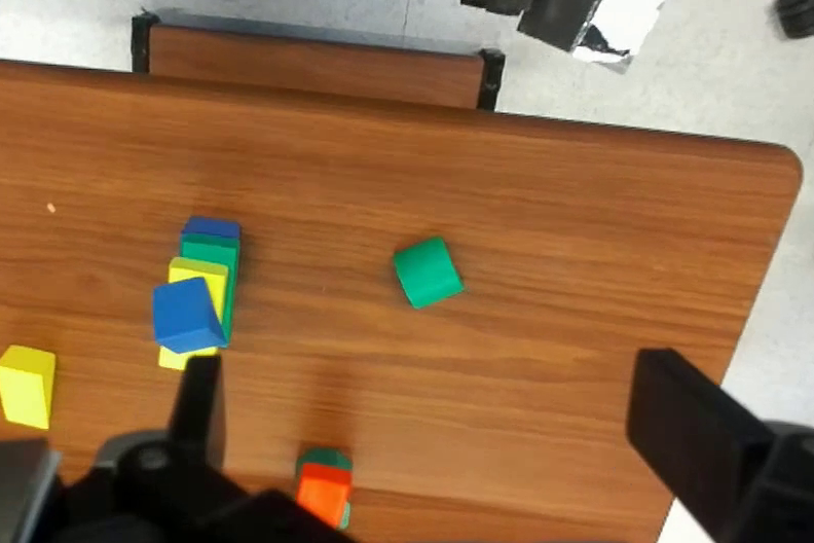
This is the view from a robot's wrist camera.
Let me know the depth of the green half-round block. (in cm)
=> 42
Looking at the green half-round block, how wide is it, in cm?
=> 3
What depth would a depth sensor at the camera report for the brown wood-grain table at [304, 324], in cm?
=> 46
